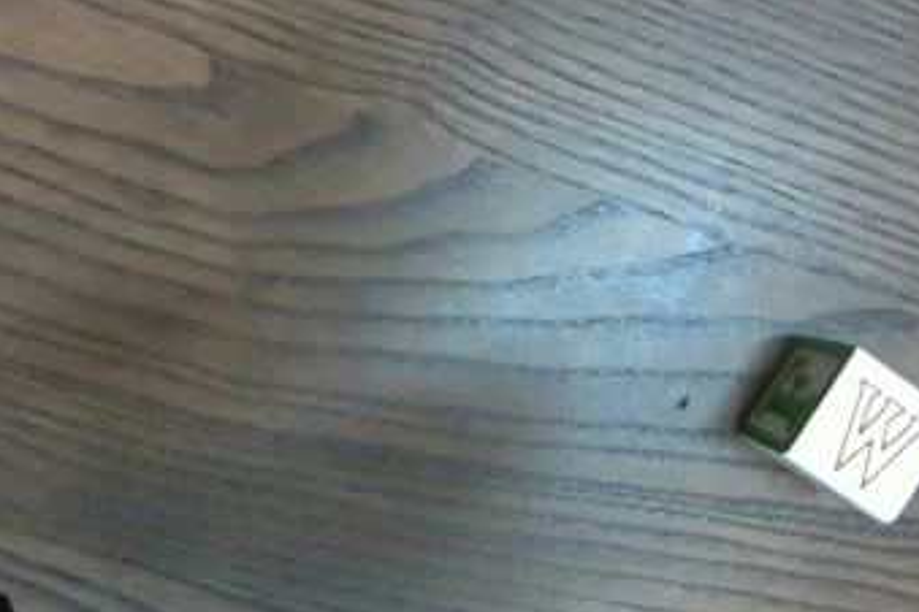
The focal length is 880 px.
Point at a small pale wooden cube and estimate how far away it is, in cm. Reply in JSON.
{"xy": [858, 429], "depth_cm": 19.5}
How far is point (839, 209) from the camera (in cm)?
22.3
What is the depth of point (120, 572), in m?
0.212
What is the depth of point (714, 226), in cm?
22.1
